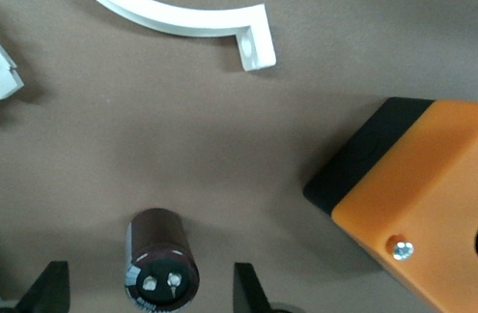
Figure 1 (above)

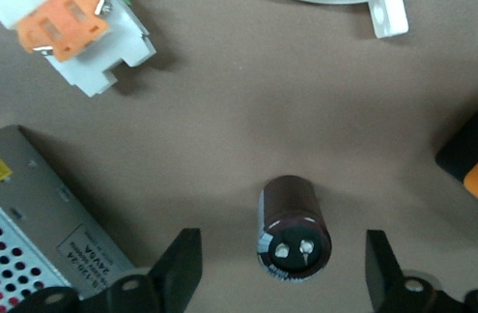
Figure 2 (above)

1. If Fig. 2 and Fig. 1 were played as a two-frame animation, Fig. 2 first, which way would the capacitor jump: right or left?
left
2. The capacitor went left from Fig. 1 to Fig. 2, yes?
no
